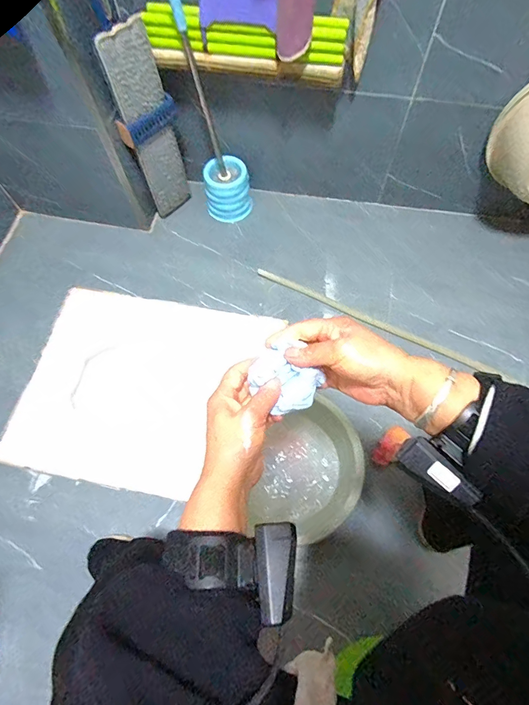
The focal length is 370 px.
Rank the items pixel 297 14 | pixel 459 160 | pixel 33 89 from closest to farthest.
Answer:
1. pixel 297 14
2. pixel 33 89
3. pixel 459 160

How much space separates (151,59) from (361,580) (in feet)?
3.46

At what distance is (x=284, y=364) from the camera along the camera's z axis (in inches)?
14.88

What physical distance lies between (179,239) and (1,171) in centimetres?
44.9

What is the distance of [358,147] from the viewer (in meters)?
0.90

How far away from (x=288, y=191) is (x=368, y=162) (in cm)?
23.7

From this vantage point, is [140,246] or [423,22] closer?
[423,22]

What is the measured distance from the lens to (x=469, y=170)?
0.87 meters

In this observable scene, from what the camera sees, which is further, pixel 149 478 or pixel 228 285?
pixel 228 285

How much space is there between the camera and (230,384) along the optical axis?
1.218 ft

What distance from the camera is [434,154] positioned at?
34.12 inches

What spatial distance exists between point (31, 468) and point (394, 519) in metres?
0.74

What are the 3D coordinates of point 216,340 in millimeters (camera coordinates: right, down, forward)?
(-116, -29, 906)

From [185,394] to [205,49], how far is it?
68.6 centimetres

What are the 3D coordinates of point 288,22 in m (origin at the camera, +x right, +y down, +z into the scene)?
(0.039, -0.539, 0.615)

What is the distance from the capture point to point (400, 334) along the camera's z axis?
869 millimetres

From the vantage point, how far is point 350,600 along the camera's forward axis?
26.67 inches

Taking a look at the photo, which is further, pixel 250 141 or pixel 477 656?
pixel 250 141

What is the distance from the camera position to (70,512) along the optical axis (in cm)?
74.6

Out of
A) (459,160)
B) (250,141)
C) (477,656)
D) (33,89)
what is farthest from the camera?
(250,141)

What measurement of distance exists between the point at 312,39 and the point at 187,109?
1.117 ft

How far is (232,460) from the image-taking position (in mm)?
322

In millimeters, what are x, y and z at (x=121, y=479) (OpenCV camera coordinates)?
(-294, 262, 768)
